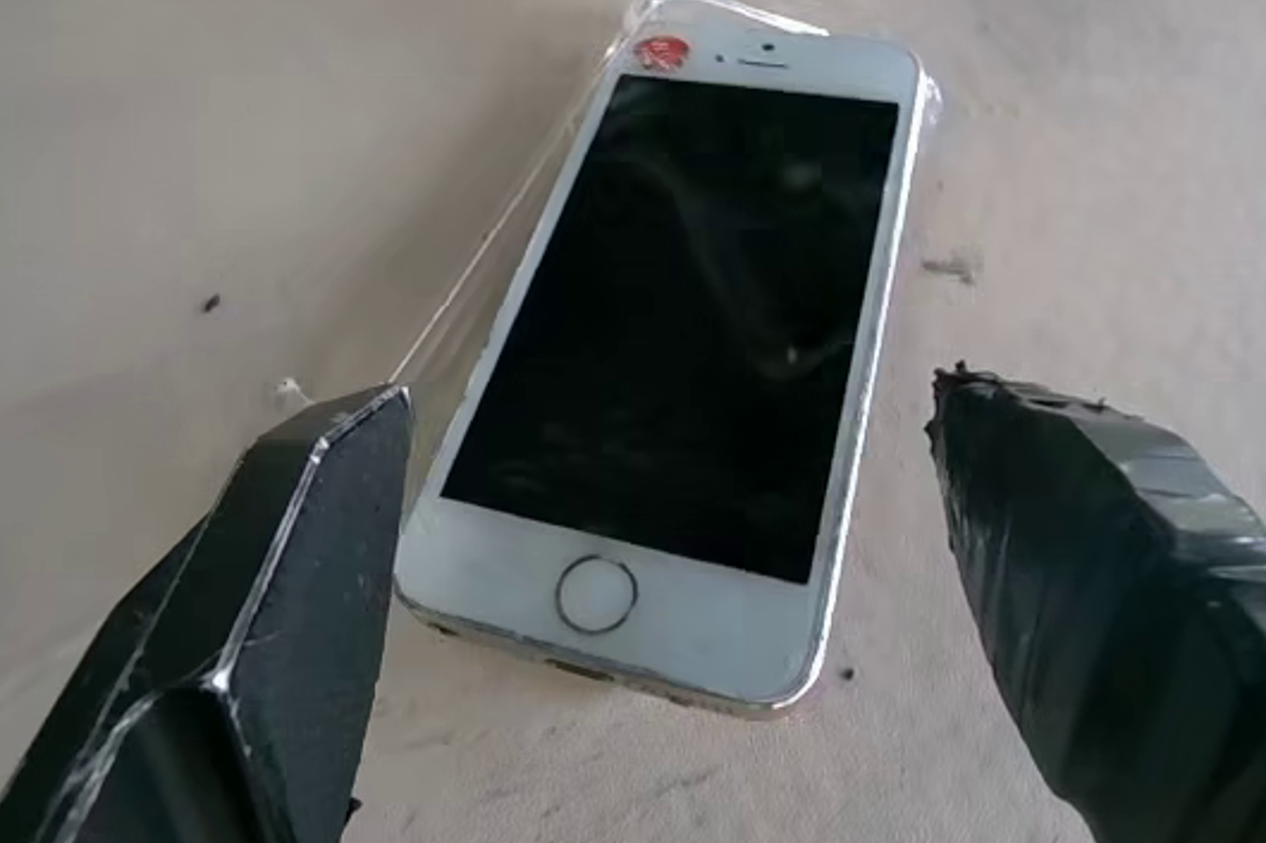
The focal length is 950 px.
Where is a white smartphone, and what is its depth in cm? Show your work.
Location: (681, 368)
Edge pixels: (504, 298), (872, 395)
Size in pixels = sqrt((872 - 504)**2 + (395 - 298)**2) = 381 px
Physical size ~ 5.7 cm
Distance from the camera = focal length * physical size / size in pixels = 950 * 5.7 / 381 = 14.2 cm
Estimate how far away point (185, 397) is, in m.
0.158
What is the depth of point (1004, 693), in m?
0.085
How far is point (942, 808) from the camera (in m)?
0.127
